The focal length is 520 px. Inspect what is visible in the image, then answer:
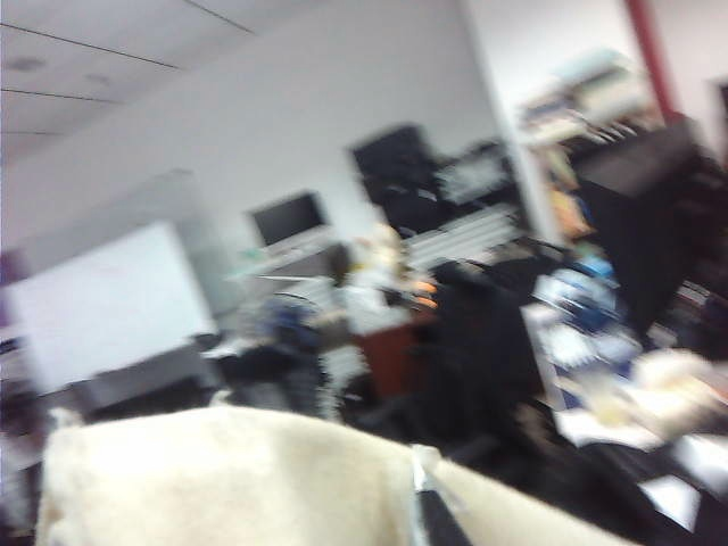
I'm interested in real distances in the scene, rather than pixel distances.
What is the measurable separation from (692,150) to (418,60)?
8.679ft

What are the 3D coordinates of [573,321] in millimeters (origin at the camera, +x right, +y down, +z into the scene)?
(713, 175, 1820)

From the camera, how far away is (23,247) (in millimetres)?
4365

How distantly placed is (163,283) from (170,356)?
647 mm

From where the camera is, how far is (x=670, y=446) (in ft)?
3.16

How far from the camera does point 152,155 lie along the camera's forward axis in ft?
13.33

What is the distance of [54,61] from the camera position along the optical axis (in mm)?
3024

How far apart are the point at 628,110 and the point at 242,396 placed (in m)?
2.54

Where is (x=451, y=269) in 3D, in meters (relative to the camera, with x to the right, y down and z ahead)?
(0.279, -0.008, 1.791)

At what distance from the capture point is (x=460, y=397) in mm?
1762

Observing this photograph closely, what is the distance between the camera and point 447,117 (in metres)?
3.64

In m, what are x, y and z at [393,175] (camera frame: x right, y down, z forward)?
(0.152, -0.649, 3.504)

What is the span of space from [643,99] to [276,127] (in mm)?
2417

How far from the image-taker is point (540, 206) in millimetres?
3197

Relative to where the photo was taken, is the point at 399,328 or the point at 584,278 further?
the point at 399,328

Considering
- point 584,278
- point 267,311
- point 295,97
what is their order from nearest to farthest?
point 584,278, point 267,311, point 295,97

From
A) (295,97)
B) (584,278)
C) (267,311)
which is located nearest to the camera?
(584,278)

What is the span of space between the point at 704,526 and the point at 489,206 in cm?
286.8

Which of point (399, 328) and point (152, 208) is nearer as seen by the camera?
point (399, 328)

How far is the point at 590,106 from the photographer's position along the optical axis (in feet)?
9.60

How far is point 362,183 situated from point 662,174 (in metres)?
2.60

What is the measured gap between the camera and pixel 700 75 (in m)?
3.39

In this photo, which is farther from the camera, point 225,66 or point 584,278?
point 225,66
